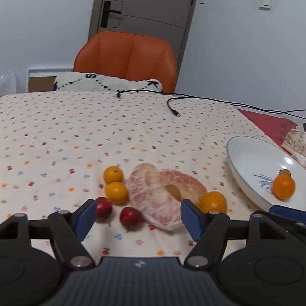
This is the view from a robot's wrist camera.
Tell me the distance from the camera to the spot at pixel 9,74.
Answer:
The spot at pixel 9,74 sits about 1.127 metres away.
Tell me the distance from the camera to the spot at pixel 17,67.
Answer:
The spot at pixel 17,67 sits about 1.267 metres away.
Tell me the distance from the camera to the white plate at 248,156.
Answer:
The white plate at 248,156 sits about 0.354 metres away.
